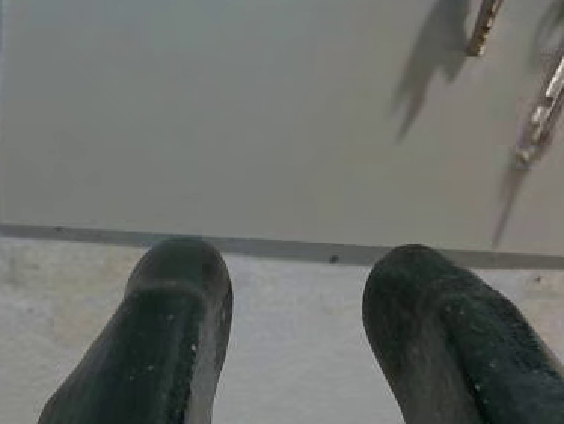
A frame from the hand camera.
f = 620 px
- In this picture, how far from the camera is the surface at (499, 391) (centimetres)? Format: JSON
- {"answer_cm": 6.4}
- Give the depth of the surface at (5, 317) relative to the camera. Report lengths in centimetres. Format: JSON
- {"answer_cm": 23.5}
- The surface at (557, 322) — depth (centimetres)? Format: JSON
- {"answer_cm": 33.4}
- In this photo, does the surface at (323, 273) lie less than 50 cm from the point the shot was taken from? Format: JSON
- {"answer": true}
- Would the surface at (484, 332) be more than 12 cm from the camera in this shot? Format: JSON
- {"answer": false}
